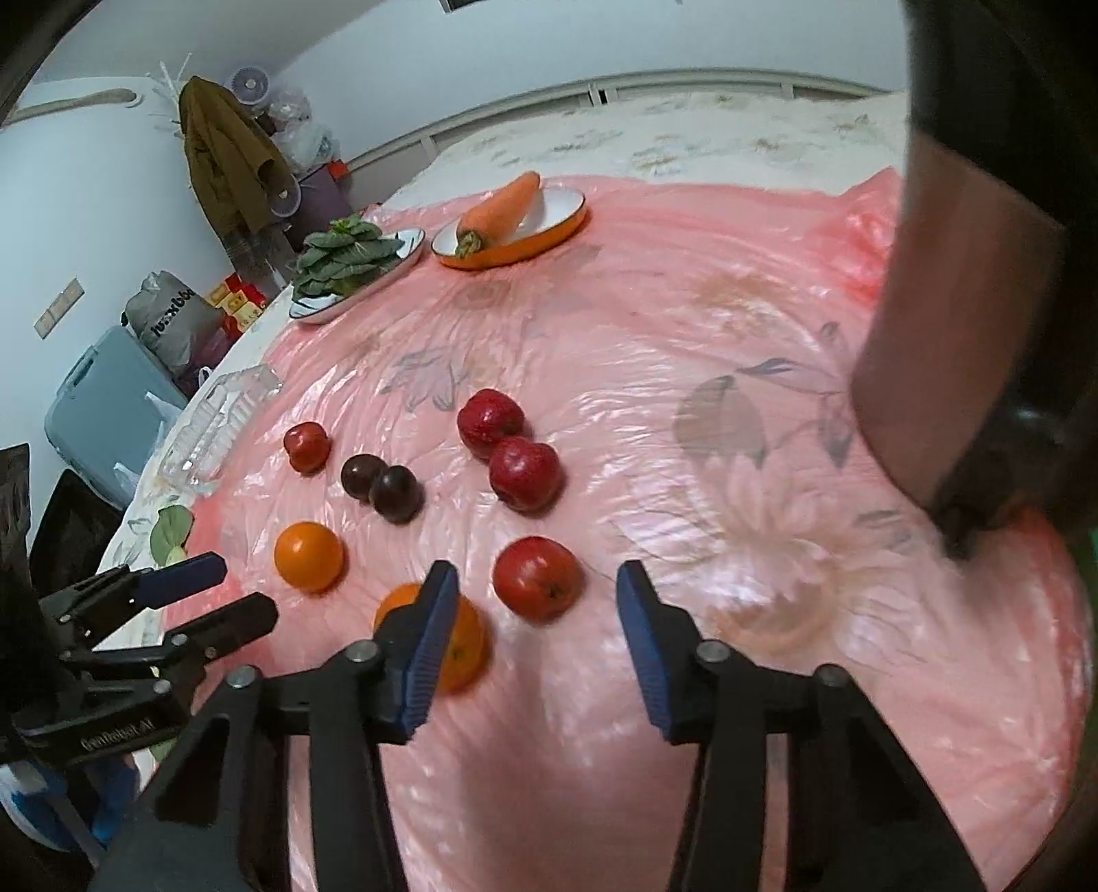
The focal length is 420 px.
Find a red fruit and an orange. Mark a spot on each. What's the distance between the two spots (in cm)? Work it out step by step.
Red fruit: pixel (489, 416), depth: about 20.1 cm
Orange: pixel (310, 556), depth: about 19.3 cm
Difference in the image plane: about 11.8 cm
Depth difference = 20.1 - 19.3 = 0.8 cm
Distance = sqrt(difference in the image plane^2 + depth difference^2) = sqrt(11.8^2 + 0.8^2) = 11.8 cm
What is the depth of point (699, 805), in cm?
4.1
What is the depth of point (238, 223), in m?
1.191
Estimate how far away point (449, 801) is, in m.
0.114
